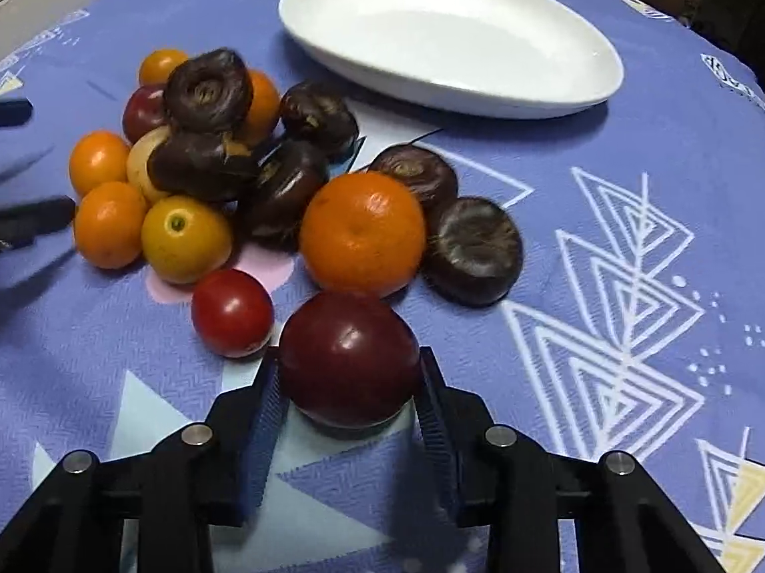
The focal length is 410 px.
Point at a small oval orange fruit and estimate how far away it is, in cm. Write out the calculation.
Position in the image: (365, 226)
Endpoints: (301, 224), (425, 240)
Size in pixels = √((425 − 301)² + (240 − 224)²) = 125 px
Real size ≈ 4.2 cm
Depth = focal length × real size / size in pixels = 410 × 4.2 / 125 = 13.8 cm
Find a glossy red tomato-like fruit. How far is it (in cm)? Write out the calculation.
Position in the image: (231, 304)
Endpoints: (232, 268), (232, 357)
Size in pixels = 357 − 268 = 89 px
Real size ≈ 2.9 cm
Depth = focal length × real size / size in pixels = 410 × 2.9 / 89 = 13.4 cm
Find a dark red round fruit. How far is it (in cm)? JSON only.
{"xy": [142, 114], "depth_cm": 18.3}
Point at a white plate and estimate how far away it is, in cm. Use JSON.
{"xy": [442, 36], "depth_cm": 27.8}
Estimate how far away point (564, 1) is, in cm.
39.1
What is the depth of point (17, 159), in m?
0.208
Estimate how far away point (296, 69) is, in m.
0.253
